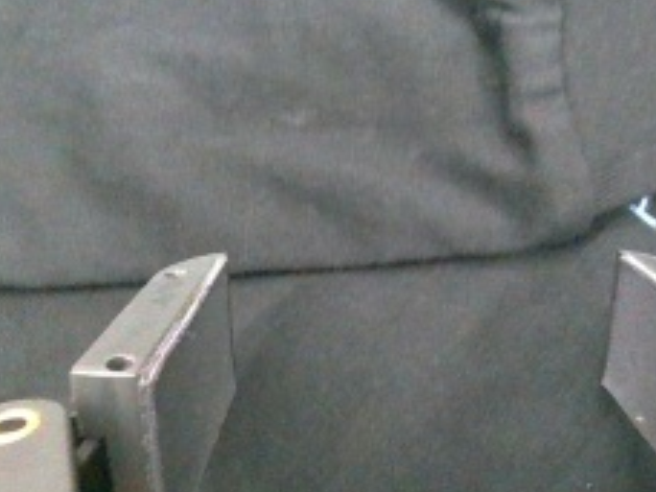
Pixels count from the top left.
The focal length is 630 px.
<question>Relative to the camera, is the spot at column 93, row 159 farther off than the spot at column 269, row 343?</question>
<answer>yes</answer>
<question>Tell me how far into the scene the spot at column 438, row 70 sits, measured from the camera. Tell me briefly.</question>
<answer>Approximately 12.5 cm.</answer>
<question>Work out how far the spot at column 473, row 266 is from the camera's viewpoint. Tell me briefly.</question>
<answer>Around 11.3 cm.</answer>
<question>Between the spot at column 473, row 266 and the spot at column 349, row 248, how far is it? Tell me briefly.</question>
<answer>2.3 cm or so.</answer>
